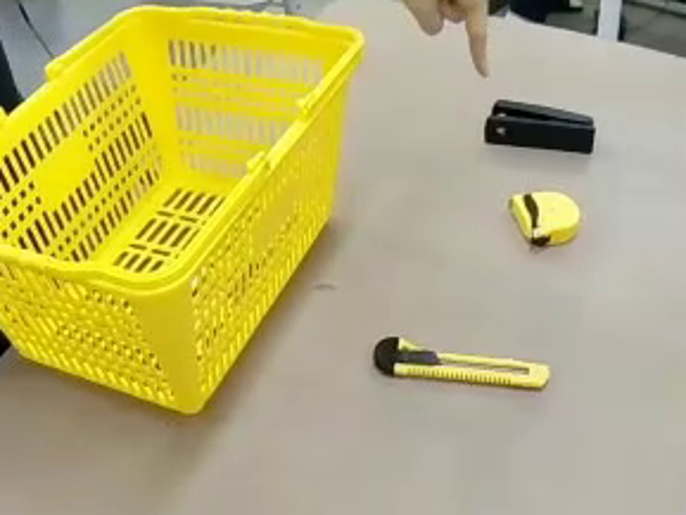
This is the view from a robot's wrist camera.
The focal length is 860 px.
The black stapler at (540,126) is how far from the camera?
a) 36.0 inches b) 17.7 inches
a
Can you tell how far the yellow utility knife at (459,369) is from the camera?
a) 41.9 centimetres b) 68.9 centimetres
b
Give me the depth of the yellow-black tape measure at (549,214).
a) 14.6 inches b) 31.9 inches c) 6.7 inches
b
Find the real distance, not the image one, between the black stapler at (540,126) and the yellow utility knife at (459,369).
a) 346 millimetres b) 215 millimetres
a
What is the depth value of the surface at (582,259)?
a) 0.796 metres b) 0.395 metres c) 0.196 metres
a
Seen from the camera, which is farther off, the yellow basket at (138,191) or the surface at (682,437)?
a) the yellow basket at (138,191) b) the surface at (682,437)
a
